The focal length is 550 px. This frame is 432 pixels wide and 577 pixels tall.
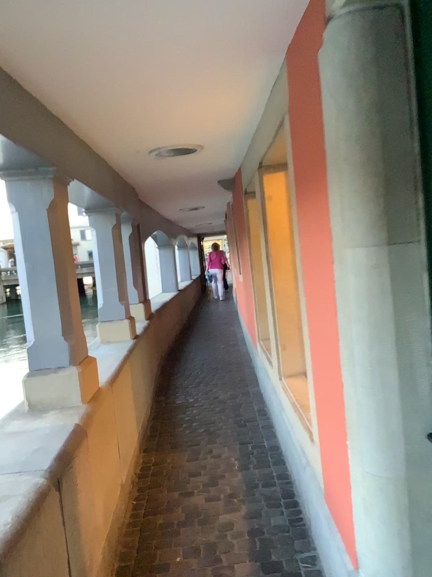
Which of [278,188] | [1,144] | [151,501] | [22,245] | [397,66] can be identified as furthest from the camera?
[278,188]

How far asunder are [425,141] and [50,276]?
1887mm

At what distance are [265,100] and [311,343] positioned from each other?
124 centimetres

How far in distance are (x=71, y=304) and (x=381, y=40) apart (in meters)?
1.90

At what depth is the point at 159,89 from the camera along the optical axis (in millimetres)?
2309

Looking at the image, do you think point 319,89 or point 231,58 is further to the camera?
point 231,58

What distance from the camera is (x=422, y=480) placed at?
147 centimetres

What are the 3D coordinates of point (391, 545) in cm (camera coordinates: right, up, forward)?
(49, -71, 152)

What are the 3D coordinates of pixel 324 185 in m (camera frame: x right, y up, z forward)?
(0.34, 0.32, 1.74)

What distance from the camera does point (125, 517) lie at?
2.90 metres

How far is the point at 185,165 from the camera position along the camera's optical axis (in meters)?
4.39

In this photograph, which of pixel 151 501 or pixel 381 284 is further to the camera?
pixel 151 501

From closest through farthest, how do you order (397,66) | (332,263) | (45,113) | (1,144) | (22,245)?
(397,66) → (332,263) → (1,144) → (45,113) → (22,245)

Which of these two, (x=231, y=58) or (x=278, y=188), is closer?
(x=231, y=58)

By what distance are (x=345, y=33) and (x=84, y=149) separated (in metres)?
2.11

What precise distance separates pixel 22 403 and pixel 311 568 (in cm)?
151

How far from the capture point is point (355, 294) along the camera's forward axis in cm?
150

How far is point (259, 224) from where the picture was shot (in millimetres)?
3620

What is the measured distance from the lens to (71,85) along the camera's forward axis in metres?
2.11

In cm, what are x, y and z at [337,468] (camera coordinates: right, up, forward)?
(37, -54, 167)

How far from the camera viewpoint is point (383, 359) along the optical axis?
1.47 meters

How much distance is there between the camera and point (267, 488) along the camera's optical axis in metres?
3.10

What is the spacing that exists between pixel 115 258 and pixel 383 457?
11.4ft
